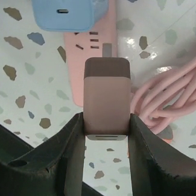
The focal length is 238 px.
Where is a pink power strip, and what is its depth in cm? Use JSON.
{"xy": [91, 49], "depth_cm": 21.3}
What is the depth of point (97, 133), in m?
0.130
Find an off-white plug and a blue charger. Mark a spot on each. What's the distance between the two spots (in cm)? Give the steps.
Off-white plug: at (106, 95), depth ≈ 13.1 cm
Blue charger: at (70, 5), depth ≈ 15.3 cm
Offset across the image ≈ 6.2 cm
Depth offset = 15.3 - 13.1 = 2.2 cm
Straight-line distance = √(offset across the image² + depth offset²) = √(6.2² + 2.2²) = 6.6 cm
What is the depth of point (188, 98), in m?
0.225
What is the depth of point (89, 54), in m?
0.217
